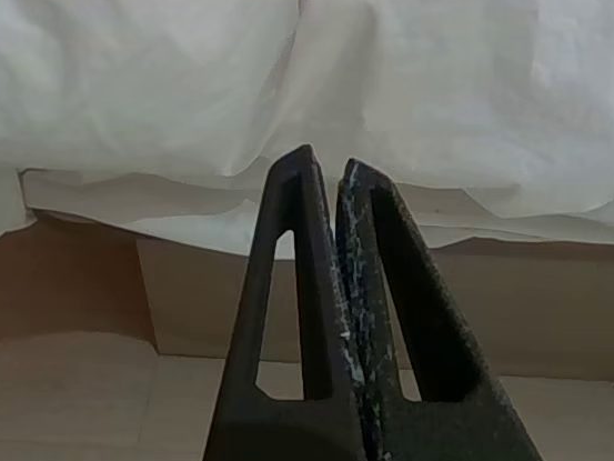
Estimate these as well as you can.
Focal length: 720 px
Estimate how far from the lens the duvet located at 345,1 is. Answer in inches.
approx. 17.9 in
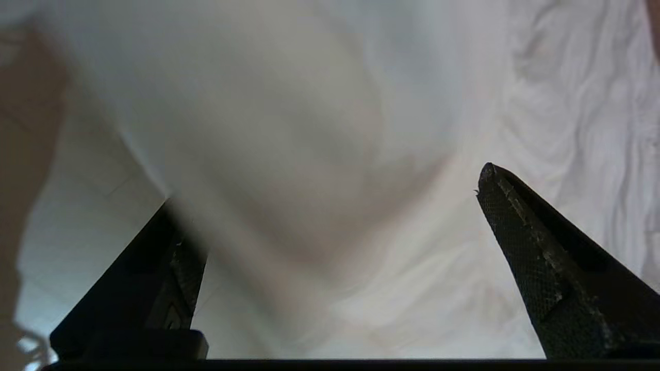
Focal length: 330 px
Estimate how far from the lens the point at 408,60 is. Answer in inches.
approx. 14.7 in
